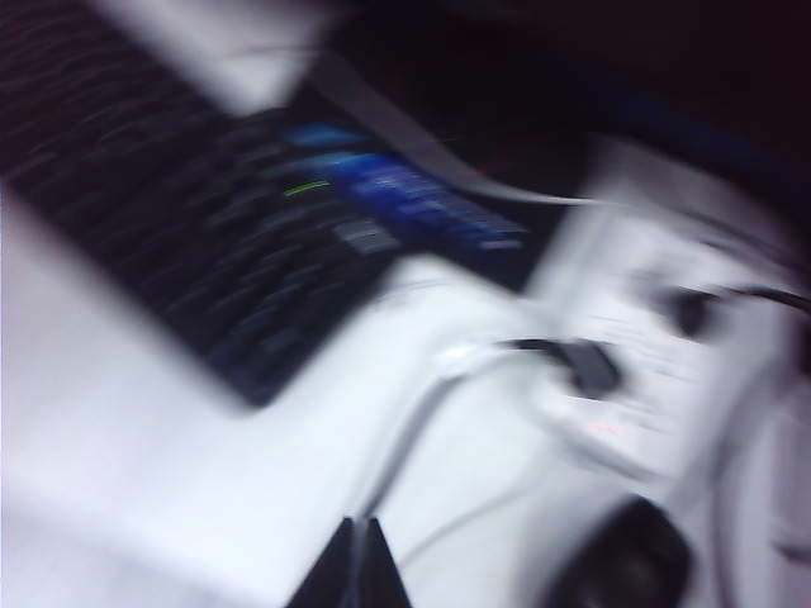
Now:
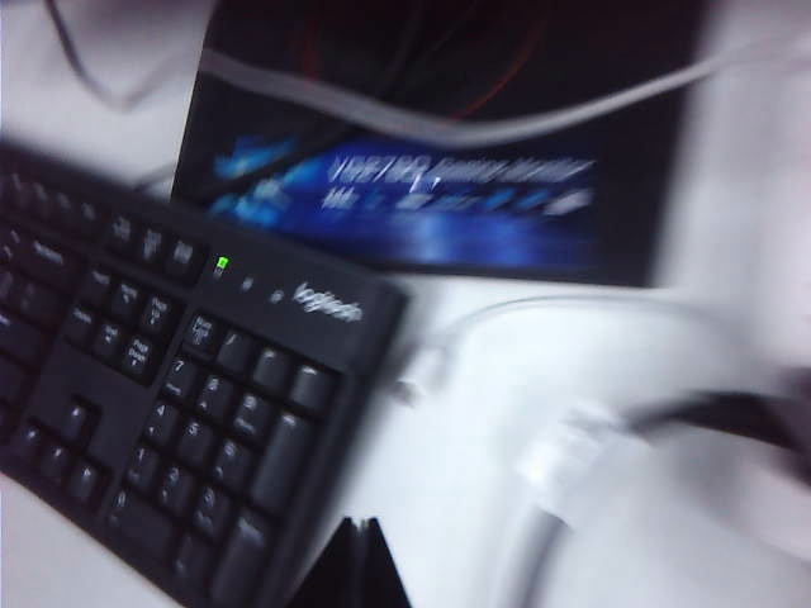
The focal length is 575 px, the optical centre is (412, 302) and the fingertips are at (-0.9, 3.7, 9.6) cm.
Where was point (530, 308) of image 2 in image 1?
[457, 289]
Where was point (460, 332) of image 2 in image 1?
[416, 287]
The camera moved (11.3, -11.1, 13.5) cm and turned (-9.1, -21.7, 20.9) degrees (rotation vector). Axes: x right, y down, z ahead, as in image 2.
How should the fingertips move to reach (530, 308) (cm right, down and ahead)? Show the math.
Same point in image 1: (457, 289)
Lens distortion: small
With the camera's turn undone = (457, 289) rotated by (9.1, 21.7, -20.9) degrees = (666, 131)
Parallax in y = 131 - 308 = -177 px
Pixels from centre = 131 - 302 = -171 px
Depth = (focal length × move down - pixels from centre × move ahead) / parallax = (575 × (-11.1) - (-171) × 13.5) / (-177) = (-6382.5 - (-2308.5)) / (-177) = -4074 / (-177) = 23.0 cm
Right of the camera = (x - centre x) × depth / focal length = (530 - 412) × 23.0 / 575 = 4.7 cm
Down from the camera = (y - centre y) × depth / focal length = (308 - 302) × 23.0 / 575 = 0.2 cm
Offset = (right, down, depth) - fingertips = (4.7, 0.2, 23.0) - (-0.9, 3.7, 9.6) = (5.6, -3.5, 13.4) cm
Would the fingertips close on that exact spot? no
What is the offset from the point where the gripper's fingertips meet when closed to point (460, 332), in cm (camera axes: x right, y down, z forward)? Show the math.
Same point in image 1: (416, 287)
Lens distortion: small
With the camera's turn undone = (416, 287) rotated by (9.1, 21.7, -20.9) degrees = (619, 148)
Parallax in y = 148 - 332 = -184 px
Pixels from centre = 148 - 302 = -154 px
Depth = (focal length × move down - pixels from centre × move ahead) / parallax = (575 × (-11.1) - (-154) × 13.5) / (-184) = (-6382.5 - (-2079)) / (-184) = -4303.5 / (-184) = 23.4 cm
Right of the camera = (x - centre x) × depth / focal length = (460 - 412) × 23.4 / 575 = 2.0 cm
Down from the camera = (y - centre y) × depth / focal length = (332 - 302) × 23.4 / 575 = 1.2 cm
Offset = (right, down, depth) - fingertips = (2.0, 1.2, 23.4) - (-0.9, 3.7, 9.6) = (2.9, -2.5, 13.8) cm
Would the fingertips close on that exact spot? no
